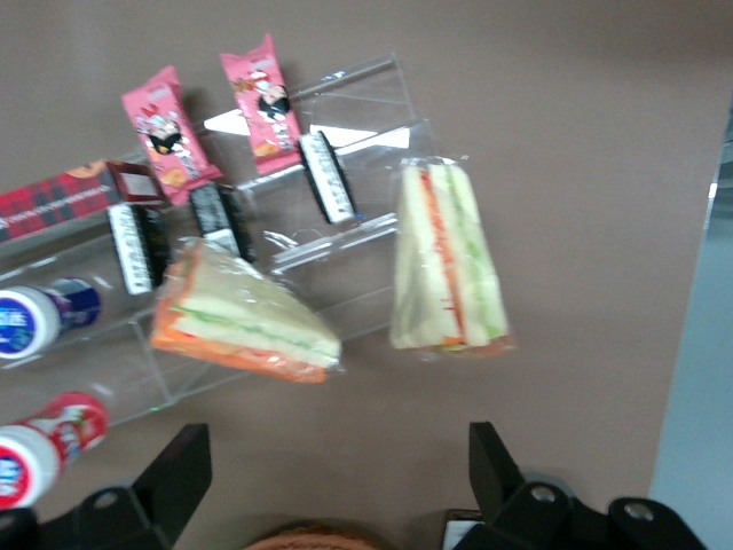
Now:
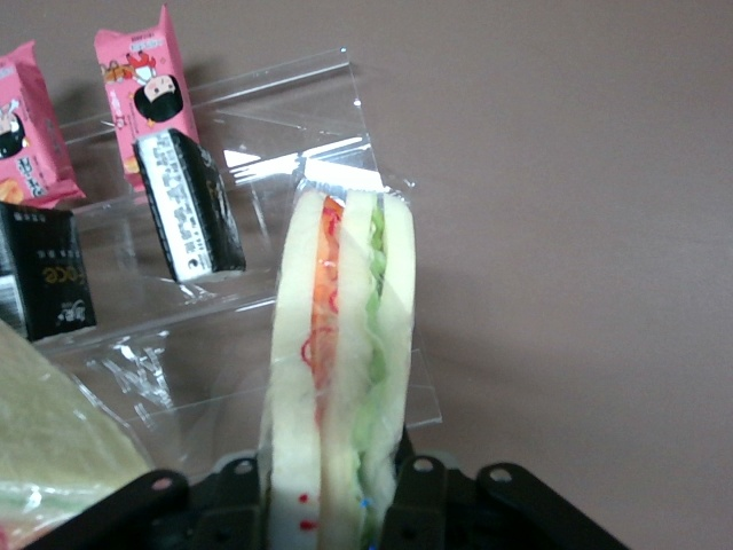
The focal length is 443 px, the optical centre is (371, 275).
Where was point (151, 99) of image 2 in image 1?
[270, 103]
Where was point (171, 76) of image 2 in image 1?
[281, 86]
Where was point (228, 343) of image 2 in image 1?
[322, 272]
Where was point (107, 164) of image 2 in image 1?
[216, 149]
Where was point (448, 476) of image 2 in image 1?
on the gripper
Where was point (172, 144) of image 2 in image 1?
[321, 139]
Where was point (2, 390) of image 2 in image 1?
[263, 287]
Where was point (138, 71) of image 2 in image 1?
[257, 84]
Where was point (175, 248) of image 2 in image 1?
[329, 202]
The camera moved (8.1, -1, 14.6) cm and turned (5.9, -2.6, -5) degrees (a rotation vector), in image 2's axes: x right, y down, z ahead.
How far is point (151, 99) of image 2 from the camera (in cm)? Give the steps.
Same point in image 1: (270, 103)
Lens distortion: small
Corrected for the turn = (270, 103) rotated by (-5.9, 2.6, 5) degrees = (307, 148)
Shift in x = 307 − 151 = 156 px
Pixels from centre = 307 − 371 = -64 px
Depth = (focal length × move right − pixels from centre × move ahead) ÷ shift = (443 × 8.1 − (-64) × 14.6) ÷ 156 = (3588.3 − (-934.4)) ÷ 156 = 4522.7 ÷ 156 = 29.0 cm
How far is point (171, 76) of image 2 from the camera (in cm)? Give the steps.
Same point in image 1: (281, 86)
Lens distortion: small
Corrected for the turn = (281, 86) rotated by (-5.9, 2.6, 5) degrees = (319, 133)
Shift in x = 319 − 171 = 148 px
Pixels from centre = 319 − 371 = -52 px
Depth = (focal length × move right − pixels from centre × move ahead) ÷ shift = (443 × 8.1 − (-52) × 14.6) ÷ 148 = (3588.3 − (-759.2)) ÷ 148 = 4347.5 ÷ 148 = 29.4 cm
